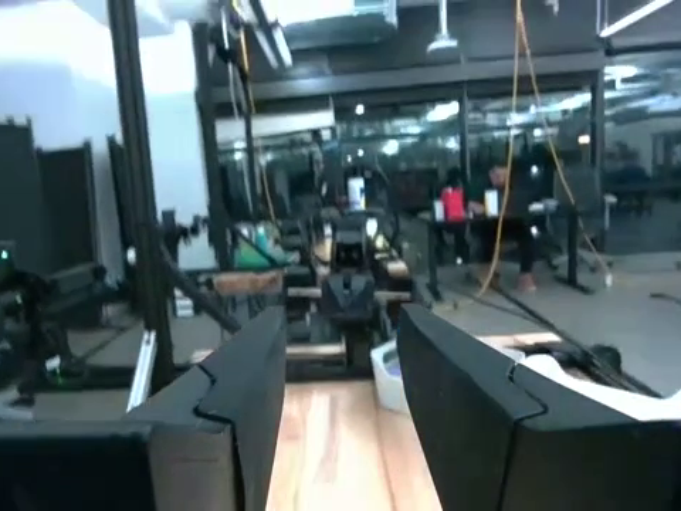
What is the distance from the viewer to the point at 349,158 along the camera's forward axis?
178.81 inches

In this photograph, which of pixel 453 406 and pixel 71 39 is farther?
pixel 71 39

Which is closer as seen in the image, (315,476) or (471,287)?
(315,476)

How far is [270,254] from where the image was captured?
6.702 ft

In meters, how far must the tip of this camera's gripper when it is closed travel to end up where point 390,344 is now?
0.663

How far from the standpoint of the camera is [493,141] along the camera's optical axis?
457.7cm

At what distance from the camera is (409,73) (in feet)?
14.577

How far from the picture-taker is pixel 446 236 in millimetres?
4874

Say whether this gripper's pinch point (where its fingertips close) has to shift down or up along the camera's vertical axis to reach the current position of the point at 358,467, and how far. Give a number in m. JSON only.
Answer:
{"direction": "down", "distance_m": 0.240}

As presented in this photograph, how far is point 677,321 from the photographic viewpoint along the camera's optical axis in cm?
339.9

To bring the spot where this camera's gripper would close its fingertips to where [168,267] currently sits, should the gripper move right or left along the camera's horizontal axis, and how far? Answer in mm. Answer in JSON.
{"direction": "left", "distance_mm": 309}

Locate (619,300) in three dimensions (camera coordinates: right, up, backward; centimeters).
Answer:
(231.0, -37.3, -400.5)

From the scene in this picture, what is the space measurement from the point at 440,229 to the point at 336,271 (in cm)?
431.0

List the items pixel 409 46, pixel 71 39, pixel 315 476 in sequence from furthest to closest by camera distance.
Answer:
pixel 409 46 → pixel 71 39 → pixel 315 476

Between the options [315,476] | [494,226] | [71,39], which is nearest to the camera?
[315,476]

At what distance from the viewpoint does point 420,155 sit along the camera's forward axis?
4559 millimetres

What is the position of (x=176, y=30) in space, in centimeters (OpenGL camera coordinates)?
(-133.1, 182.4, -364.8)

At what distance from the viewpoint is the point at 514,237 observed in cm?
485.6

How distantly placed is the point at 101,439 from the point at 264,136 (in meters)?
4.647

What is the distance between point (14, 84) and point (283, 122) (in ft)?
7.378

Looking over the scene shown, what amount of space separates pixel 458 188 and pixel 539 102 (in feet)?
3.610

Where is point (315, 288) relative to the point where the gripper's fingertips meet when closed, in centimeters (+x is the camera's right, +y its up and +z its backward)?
(-3.9, -2.9, -55.4)

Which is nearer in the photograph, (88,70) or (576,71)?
(88,70)

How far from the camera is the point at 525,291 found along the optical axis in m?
4.544

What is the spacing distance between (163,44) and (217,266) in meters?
2.524

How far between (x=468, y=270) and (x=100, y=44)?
4.018m

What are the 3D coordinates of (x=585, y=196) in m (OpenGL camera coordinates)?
(2.333, 0.563, -4.591)
